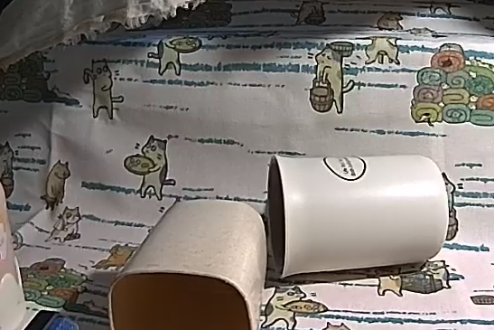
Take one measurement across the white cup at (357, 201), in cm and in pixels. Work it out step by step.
Actual size: about 7.3 cm
Edges: (357, 156), (357, 268)
Size in the image = 268 - 156 = 112 px
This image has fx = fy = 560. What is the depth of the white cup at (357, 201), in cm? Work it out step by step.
Depth = focal length * actual size / size in the image = 560 * 7.3 / 112 = 36.5 cm
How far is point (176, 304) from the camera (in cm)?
24.3
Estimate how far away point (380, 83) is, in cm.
42.1
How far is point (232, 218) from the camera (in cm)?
30.2
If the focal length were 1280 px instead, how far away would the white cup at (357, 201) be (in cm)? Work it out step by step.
Depth = focal length * actual size / size in the image = 1280 * 7.3 / 112 = 83.4 cm
